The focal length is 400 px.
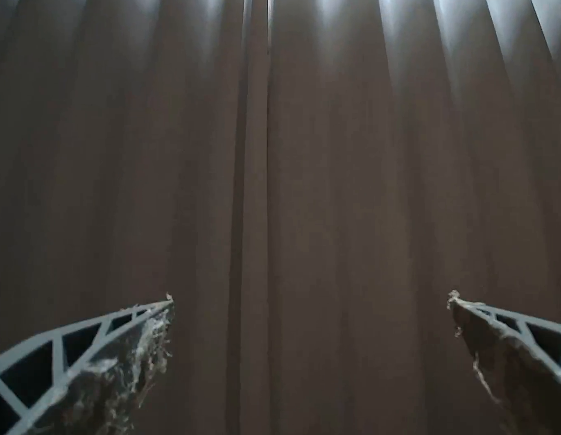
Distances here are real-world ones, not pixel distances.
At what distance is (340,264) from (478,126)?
2.256ft

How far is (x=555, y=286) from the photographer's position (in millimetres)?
1068

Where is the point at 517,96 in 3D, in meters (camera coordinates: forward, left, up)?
(1.291, -0.841, 0.431)

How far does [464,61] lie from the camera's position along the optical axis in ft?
4.342

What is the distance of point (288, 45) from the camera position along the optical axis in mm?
1190

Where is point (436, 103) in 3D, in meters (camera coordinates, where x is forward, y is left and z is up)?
(1.230, -0.502, 0.371)

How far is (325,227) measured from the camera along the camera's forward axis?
41.47 inches

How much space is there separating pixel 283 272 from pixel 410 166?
0.516m

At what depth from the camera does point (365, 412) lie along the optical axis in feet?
3.047

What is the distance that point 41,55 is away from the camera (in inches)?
42.55

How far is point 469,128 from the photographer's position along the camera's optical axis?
4.132ft

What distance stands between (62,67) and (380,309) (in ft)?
3.566

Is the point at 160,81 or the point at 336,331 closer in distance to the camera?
the point at 336,331

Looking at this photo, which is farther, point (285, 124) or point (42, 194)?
point (285, 124)

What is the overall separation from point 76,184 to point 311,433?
0.812 meters

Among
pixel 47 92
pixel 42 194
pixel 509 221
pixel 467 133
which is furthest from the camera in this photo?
pixel 467 133

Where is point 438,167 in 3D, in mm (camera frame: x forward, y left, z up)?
(1165, -477, 151)

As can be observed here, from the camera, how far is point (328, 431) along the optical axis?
900mm

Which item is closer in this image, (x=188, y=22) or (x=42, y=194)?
(x=42, y=194)

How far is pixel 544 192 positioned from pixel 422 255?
499 millimetres

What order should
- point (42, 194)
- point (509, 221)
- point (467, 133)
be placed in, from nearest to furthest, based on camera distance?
point (42, 194), point (509, 221), point (467, 133)

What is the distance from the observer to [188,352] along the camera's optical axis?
2.997 feet

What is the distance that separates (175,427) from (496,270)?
3.118ft
